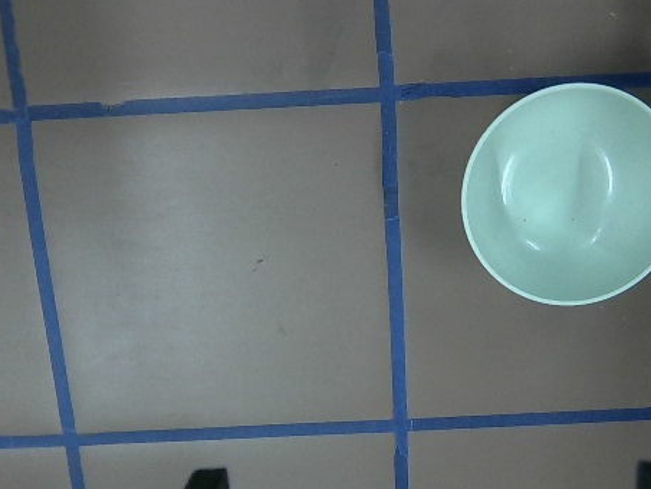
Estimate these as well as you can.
How far is the point at (384, 145) from me, looking through this camera?
0.447 m
From the camera, how far is the point at (564, 43)?
0.424 m
does the point at (52, 396) exceed 0.8 m in distance from the camera
no
what depth is the point at (510, 378) at
0.476 m
distance camera the point at (408, 118)
0.442 m
the depth at the point at (451, 278)?
0.463 m
In this picture, how far from the camera is the point at (408, 82)?
0.437 m
